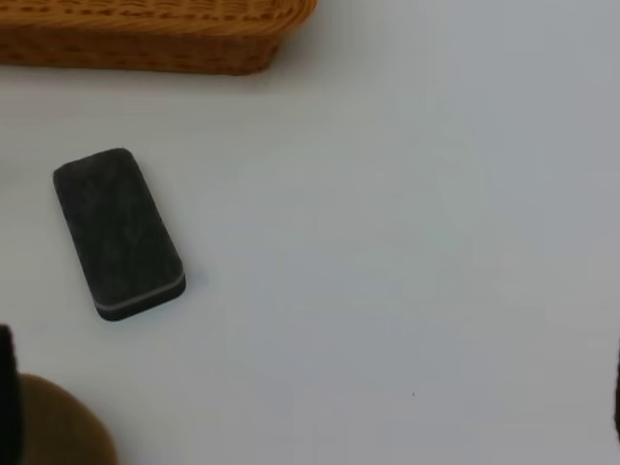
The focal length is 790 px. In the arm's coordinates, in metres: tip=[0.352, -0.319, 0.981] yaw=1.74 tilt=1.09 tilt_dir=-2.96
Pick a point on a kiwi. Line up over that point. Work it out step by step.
Kiwi: pixel (63, 418)
Where the gripper would land: below the image
Error right in the image: about -0.112 m
Error up in the image: about 0.089 m
Image right, in the arm's axes = (cos(yaw), sin(yaw)) = (cos(1.74), sin(1.74)) = (-0.168, 0.986)
Image up, in the arm's axes = (-sin(yaw), cos(yaw)) = (-0.986, -0.168)
Move = error right * image right + error up * image up = -0.112 * (-0.168, 0.986) + 0.089 * (-0.986, -0.168) = (-0.069, -0.125) m
New position = tip + move = (0.352, -0.319) + (-0.069, -0.125) = (0.283, -0.444) m
Distance to move = sqrt((-0.069)^2 + (-0.125)^2) = 0.143 m
Already lined up (within 0.02 m)? 0.143 >= 0.02, so no
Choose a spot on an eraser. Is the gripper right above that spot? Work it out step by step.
Eraser: pixel (118, 233)
Where the gripper would land: below the image
Error right in the image: about -0.105 m
Error up in the image: about 0.200 m
Image right, in the arm's axes = (cos(yaw), sin(yaw)) = (cos(1.74), sin(1.74)) = (-0.168, 0.986)
Image up, in the arm's axes = (-sin(yaw), cos(yaw)) = (-0.986, -0.168)
Move = error right * image right + error up * image up = -0.105 * (-0.168, 0.986) + 0.200 * (-0.986, -0.168) = (-0.180, -0.137) m
New position = tip + move = (0.352, -0.319) + (-0.180, -0.137) = (0.172, -0.456) m
Distance to move = sqrt((-0.180)^2 + (-0.137)^2) = 0.226 m
Lined up (within 0.02 m)? 0.226 >= 0.02, so no
